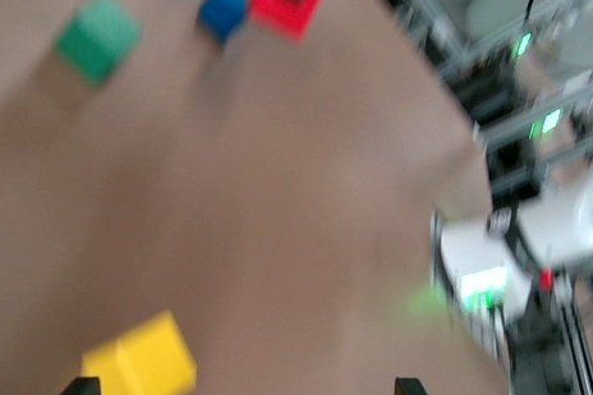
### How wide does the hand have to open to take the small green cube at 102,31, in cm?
7.3 cm

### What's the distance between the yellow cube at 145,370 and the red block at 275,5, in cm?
37.5 cm

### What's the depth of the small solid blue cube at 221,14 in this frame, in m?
0.643 m

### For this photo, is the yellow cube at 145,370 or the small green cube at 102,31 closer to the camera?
the yellow cube

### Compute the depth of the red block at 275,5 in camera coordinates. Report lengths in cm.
51.5 cm

